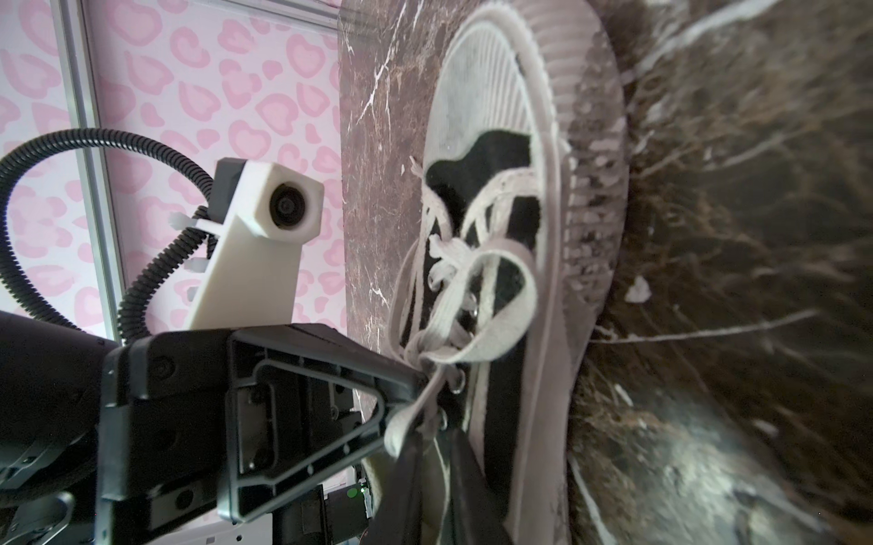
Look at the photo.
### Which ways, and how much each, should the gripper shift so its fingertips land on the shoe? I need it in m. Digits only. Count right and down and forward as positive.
(0.021, -0.046, 0.016)

